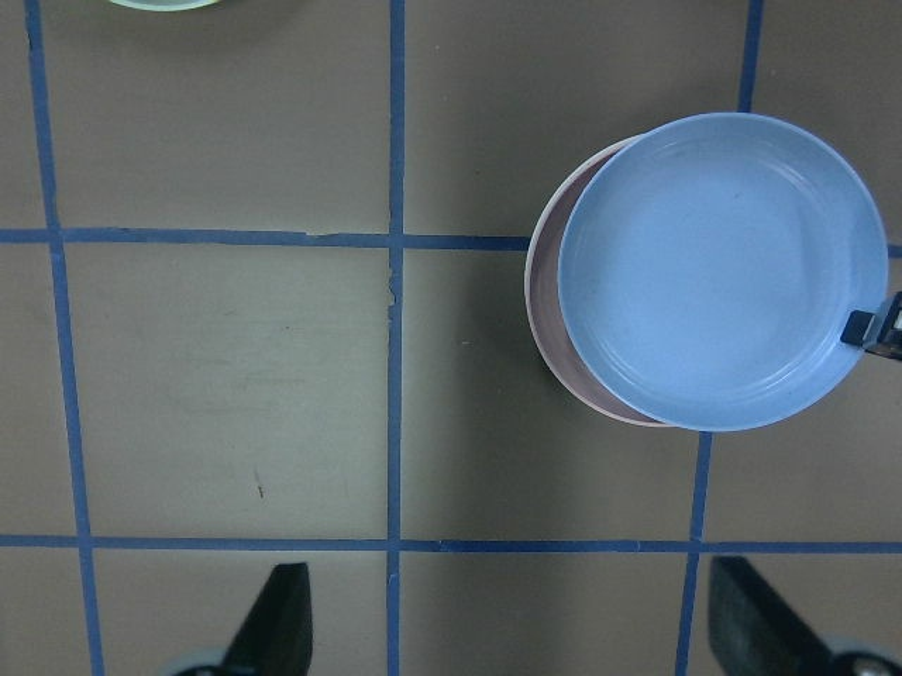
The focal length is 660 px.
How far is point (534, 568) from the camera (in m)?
0.554
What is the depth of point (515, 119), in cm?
46.4
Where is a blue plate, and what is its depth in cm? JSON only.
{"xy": [725, 245], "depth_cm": 43.7}
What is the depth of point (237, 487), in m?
0.528
